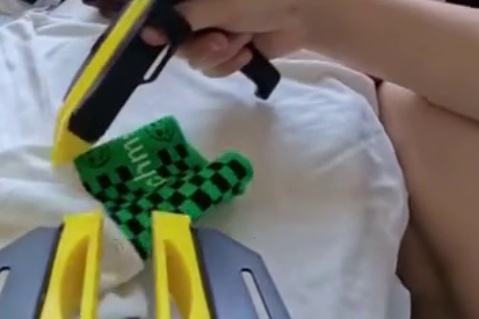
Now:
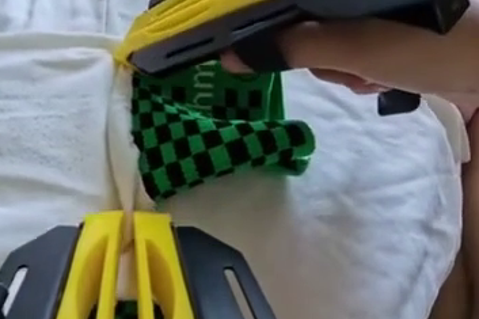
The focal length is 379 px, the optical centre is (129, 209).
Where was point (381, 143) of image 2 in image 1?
[303, 133]
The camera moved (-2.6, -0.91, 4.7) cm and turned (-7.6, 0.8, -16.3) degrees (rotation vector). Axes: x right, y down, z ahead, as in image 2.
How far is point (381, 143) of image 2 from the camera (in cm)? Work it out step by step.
In image 1: (303, 133)
Lens distortion: too large to triangulate
Depth by eye ≈ 23.8 cm
